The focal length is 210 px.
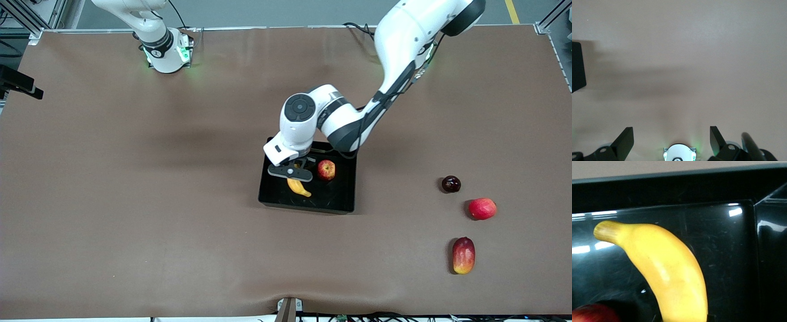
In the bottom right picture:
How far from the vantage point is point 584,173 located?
27.7 cm

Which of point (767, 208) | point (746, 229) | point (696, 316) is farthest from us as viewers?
point (746, 229)

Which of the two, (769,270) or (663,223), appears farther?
(663,223)

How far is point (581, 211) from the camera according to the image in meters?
0.268

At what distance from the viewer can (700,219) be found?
267mm

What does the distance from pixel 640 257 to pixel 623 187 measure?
0.073 metres

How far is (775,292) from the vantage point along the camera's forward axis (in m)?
0.227

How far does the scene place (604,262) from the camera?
276 mm

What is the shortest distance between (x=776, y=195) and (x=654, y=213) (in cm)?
14.3

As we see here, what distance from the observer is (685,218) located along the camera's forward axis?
269 mm

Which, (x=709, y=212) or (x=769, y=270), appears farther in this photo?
(x=709, y=212)

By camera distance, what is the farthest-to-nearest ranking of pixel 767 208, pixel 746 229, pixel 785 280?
pixel 746 229 → pixel 767 208 → pixel 785 280

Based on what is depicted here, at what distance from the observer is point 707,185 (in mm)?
200

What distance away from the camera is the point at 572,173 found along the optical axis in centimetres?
27.8

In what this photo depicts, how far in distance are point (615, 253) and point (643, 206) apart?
70 millimetres

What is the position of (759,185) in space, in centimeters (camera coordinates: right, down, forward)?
(8.2, -5.7, 21.3)

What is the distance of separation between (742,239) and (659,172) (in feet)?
0.441

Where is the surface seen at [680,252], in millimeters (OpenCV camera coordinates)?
(1, 8, 145)

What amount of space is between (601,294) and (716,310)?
0.488 feet

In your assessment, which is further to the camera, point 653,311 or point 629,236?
point 653,311

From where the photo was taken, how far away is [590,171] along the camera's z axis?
27.7cm

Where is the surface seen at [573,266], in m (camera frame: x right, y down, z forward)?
(-0.134, 0.032, 0.279)

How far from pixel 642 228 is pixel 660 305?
0.056m
